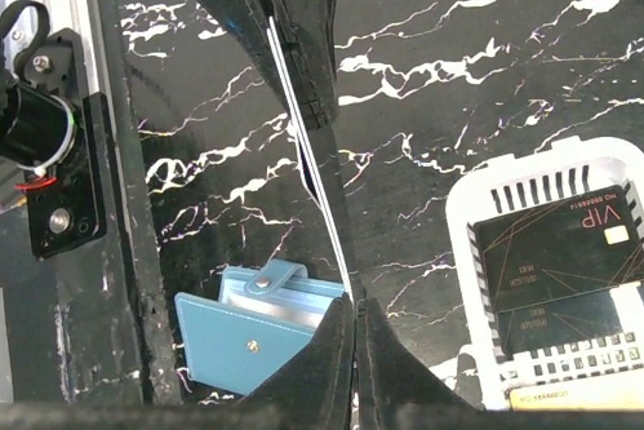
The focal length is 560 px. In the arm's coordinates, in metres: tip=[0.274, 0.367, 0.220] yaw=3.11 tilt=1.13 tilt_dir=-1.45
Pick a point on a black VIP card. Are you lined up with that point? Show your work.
Black VIP card: at (562, 249)
Spot straight below the gripper: (461, 341)
Error right in the image ≈ 0.061 m
Error up in the image ≈ 0.049 m
Image right, in the arm's axes = (cos(yaw), sin(yaw)) = (cos(3.11), sin(3.11)) = (-1.000, 0.032)
Image up, in the arm's axes = (-sin(yaw), cos(yaw)) = (-0.032, -1.000)
Move = error right × image right + error up × image up = 0.061 × (-1.000, 0.032) + 0.049 × (-0.032, -1.000) = (-0.063, -0.047) m
Goal = tip + move = (0.274, 0.367) + (-0.063, -0.047) = (0.211, 0.320) m
Distance to move = √((-0.063)² + (-0.047)²) = 0.079 m
Lined up (within 0.02 m)? 0.079 ≥ 0.02, so no
